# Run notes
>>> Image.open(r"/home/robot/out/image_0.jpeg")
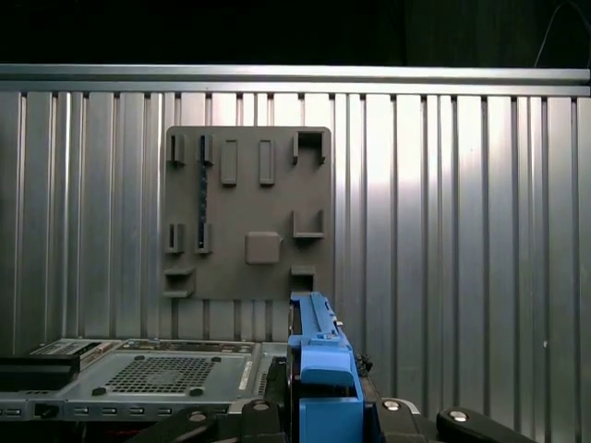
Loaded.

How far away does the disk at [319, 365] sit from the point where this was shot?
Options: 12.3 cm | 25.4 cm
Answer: 12.3 cm
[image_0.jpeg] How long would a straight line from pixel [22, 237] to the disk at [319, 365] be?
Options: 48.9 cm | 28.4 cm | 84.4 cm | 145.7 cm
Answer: 48.9 cm
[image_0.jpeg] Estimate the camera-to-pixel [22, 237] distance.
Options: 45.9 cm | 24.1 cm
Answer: 45.9 cm
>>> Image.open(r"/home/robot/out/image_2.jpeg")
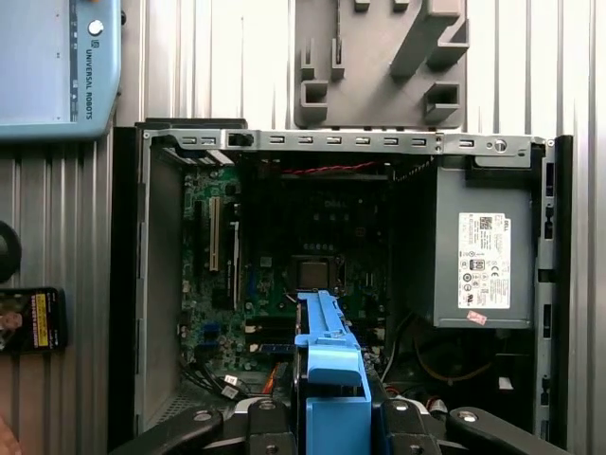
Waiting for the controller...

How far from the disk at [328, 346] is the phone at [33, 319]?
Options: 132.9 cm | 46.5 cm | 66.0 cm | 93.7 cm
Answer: 46.5 cm
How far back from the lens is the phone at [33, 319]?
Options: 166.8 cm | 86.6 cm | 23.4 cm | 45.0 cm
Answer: 45.0 cm
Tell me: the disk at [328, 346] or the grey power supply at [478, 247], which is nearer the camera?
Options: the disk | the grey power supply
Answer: the disk
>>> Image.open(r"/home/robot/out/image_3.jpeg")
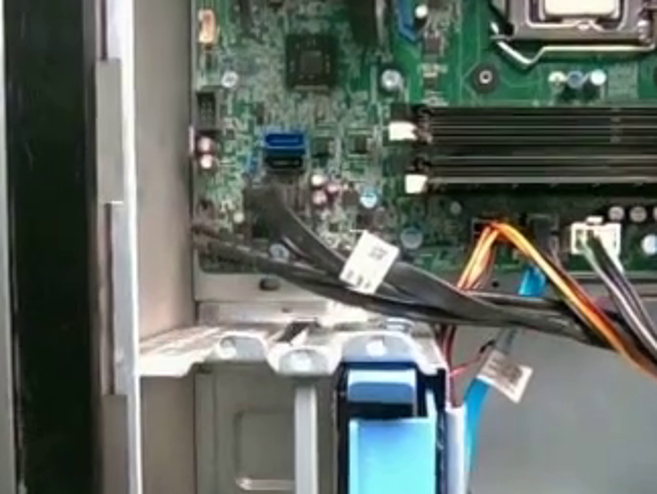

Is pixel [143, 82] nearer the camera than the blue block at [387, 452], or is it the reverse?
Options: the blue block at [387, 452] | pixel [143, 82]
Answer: the blue block at [387, 452]
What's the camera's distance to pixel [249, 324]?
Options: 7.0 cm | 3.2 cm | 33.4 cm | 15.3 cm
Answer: 33.4 cm
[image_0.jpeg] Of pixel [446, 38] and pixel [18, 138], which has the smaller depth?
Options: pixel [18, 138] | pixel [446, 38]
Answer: pixel [18, 138]
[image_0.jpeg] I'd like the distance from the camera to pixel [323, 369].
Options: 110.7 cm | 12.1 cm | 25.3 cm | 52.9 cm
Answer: 12.1 cm
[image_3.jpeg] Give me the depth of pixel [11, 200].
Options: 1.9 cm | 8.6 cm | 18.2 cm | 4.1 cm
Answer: 18.2 cm
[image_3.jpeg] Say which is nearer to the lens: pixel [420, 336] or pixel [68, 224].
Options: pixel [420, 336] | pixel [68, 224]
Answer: pixel [68, 224]
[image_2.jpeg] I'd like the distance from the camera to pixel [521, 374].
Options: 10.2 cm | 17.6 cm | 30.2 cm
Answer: 30.2 cm
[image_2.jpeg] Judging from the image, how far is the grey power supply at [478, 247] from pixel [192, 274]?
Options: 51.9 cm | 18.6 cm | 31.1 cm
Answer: 31.1 cm
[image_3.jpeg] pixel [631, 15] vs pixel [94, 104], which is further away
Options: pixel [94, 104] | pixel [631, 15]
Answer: pixel [631, 15]
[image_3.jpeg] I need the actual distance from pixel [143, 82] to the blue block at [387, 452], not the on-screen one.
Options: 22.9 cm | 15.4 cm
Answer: 15.4 cm
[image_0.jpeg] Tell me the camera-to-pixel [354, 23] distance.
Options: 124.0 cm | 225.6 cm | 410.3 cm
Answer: 124.0 cm
